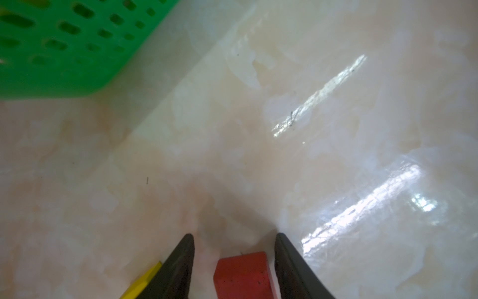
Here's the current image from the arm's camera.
[request] how should u move the fingers to reach the red block located at (241,274) (side, height, depth)
(Unit: meters) Return JSON. Use signs: + is left and down and forward.
[reply] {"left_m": -0.003, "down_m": 0.008, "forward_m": -0.012}
